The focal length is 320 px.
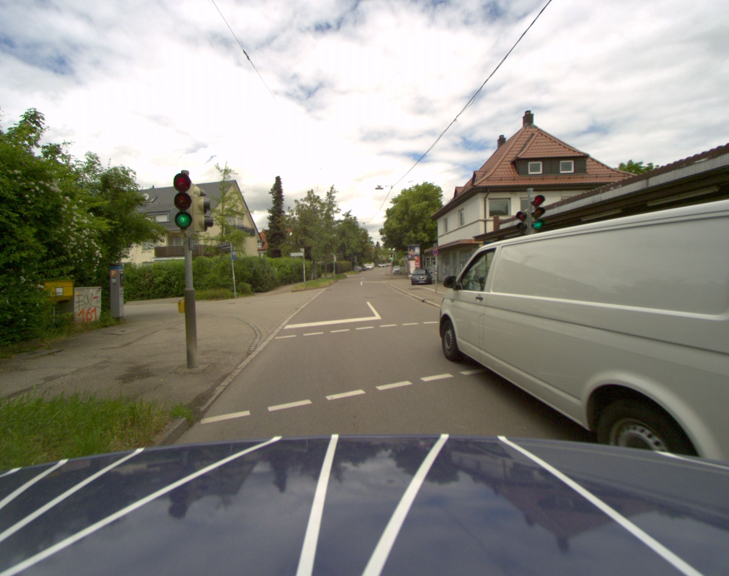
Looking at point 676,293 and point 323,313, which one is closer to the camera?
point 676,293

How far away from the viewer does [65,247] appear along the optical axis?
6406mm

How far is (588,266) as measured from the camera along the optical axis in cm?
274

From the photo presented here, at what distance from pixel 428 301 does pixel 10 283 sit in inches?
656

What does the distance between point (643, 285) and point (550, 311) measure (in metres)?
0.83

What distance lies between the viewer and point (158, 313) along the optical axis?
15264mm

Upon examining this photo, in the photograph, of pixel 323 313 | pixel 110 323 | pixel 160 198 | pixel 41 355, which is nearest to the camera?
pixel 41 355

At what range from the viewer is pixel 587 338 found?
259 centimetres

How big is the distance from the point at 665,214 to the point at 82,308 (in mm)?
14925

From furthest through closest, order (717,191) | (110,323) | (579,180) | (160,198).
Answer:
(160,198) > (579,180) > (110,323) > (717,191)

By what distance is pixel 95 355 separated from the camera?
21.1ft

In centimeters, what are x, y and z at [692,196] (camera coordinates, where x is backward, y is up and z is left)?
(-724, 189, -666)

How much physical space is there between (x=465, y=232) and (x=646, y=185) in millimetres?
15072

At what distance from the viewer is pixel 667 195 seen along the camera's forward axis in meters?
9.45

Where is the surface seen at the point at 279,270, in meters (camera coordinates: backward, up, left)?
(-29.43, 1.66, 8.05)

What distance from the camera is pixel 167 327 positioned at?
32.6 ft

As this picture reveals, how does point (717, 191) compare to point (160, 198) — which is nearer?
point (717, 191)

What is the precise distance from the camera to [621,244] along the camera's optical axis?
1187 cm

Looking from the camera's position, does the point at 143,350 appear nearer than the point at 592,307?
No

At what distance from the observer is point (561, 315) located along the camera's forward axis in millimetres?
2898

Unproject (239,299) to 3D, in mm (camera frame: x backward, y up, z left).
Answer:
(-20418, -748, 8169)

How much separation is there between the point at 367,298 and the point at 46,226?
15.5 meters

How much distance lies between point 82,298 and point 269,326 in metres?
5.07
